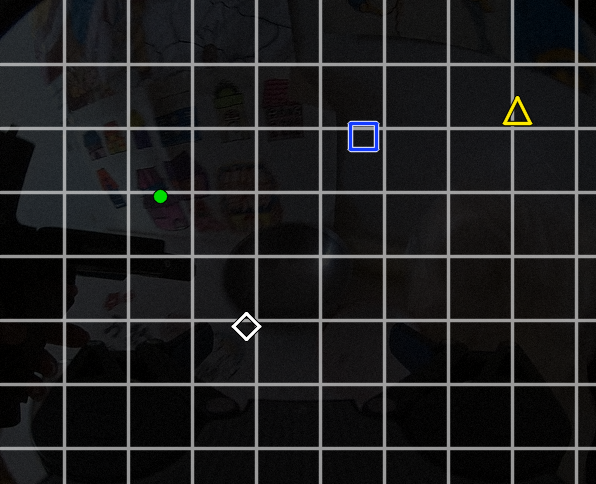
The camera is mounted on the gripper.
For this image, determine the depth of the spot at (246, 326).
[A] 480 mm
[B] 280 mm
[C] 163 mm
[B]
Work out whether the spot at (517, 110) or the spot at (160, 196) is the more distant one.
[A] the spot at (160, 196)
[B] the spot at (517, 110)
[A]
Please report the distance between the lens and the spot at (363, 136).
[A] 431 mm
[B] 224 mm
[B]
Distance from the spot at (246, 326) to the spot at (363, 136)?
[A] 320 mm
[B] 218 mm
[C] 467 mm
[B]
